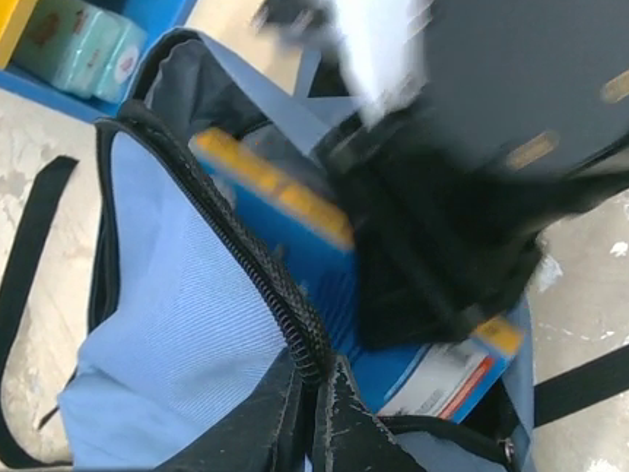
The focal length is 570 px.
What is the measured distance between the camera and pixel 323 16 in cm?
21.5

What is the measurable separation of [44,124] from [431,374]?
0.466m

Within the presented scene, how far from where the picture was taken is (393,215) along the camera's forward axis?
0.717ft

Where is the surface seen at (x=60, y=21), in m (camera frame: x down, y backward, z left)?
(-0.171, -0.473, 0.202)

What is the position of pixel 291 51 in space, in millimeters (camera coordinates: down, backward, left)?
(-148, -469, 18)

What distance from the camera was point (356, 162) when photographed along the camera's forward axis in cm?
21.0

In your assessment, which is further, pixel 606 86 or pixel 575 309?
pixel 575 309

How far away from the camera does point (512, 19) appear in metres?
0.107

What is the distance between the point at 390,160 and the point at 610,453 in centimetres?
27.8

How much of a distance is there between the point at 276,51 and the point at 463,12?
38.2 centimetres

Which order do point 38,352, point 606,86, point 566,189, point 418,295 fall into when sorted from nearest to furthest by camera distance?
1. point 606,86
2. point 566,189
3. point 418,295
4. point 38,352

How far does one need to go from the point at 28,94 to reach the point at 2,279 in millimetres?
221

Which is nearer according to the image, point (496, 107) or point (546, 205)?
point (496, 107)

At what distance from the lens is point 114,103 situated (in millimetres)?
510

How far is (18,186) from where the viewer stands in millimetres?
570

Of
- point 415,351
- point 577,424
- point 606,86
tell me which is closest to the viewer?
point 606,86

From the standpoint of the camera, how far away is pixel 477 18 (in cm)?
11.2

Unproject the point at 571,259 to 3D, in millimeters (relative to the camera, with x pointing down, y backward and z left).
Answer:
(16, -375, -174)

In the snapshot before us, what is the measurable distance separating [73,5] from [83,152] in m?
0.131

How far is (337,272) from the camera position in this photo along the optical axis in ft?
0.911

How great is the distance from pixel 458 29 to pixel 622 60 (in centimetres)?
3.3

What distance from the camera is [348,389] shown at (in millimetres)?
110
